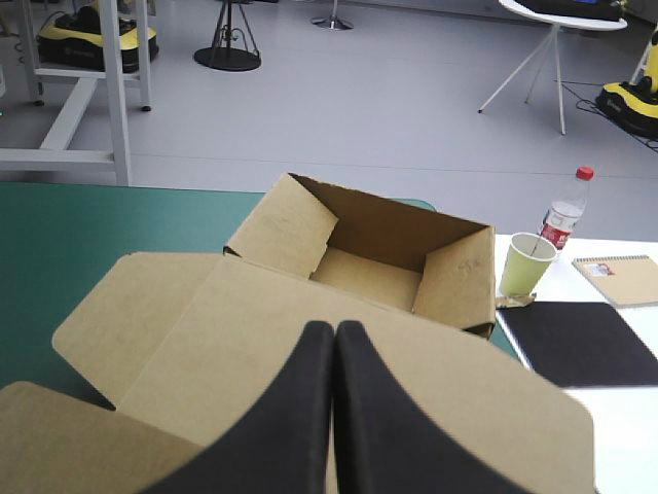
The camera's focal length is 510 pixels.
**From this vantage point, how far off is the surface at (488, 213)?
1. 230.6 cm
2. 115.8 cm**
1

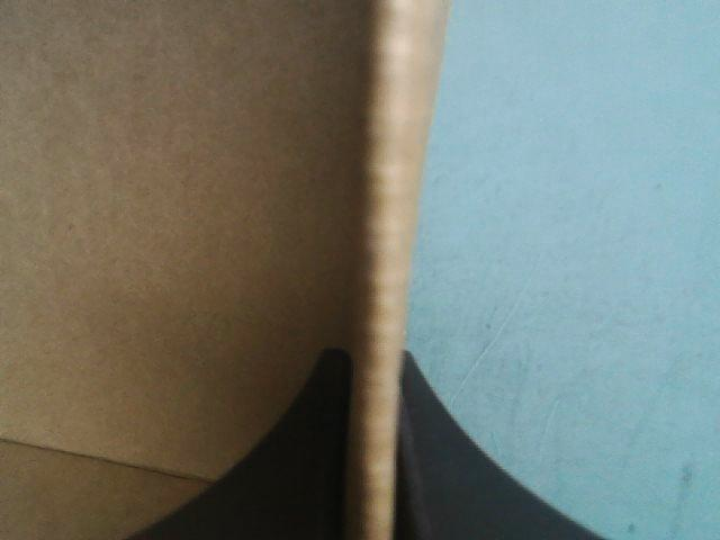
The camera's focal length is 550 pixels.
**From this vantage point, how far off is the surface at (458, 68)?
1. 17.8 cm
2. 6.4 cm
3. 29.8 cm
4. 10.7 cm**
3

